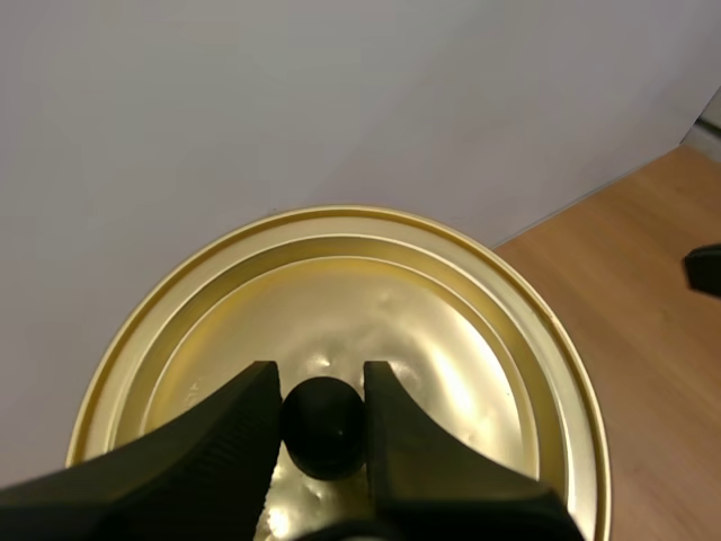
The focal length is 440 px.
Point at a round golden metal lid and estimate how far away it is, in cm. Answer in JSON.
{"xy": [327, 290], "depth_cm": 16.8}
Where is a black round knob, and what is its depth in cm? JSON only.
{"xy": [321, 411], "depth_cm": 11.9}
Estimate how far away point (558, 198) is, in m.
0.515
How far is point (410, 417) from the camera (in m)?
0.085
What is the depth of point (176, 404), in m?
0.153
